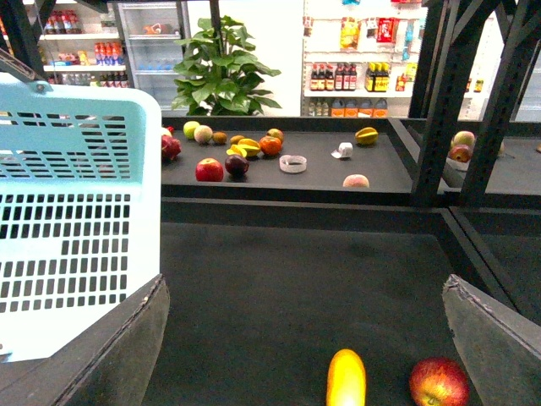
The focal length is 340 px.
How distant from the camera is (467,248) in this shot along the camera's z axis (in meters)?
0.728

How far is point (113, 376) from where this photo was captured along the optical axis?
72 mm

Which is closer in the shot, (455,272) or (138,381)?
(138,381)

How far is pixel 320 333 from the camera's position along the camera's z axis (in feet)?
2.013

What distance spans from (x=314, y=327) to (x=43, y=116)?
1.744ft

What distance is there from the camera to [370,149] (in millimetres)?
1369

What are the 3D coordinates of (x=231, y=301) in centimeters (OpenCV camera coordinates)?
(-8.1, 19.2, 68.5)

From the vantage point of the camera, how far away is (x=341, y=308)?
66.6cm

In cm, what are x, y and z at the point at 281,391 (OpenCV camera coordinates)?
(1.6, 28.8, 52.3)

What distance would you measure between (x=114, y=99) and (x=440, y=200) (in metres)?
0.856

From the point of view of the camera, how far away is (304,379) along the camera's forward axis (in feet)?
1.769

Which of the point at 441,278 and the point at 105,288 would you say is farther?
the point at 441,278

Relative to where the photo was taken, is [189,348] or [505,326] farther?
[189,348]

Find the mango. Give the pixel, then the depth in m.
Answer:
(346,379), 0.478 m

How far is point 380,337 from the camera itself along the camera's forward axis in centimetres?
60.5

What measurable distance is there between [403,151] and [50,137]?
1.132 meters

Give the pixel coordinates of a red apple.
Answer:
[209, 169]

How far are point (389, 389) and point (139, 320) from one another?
0.552 metres

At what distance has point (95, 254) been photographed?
46.8 cm
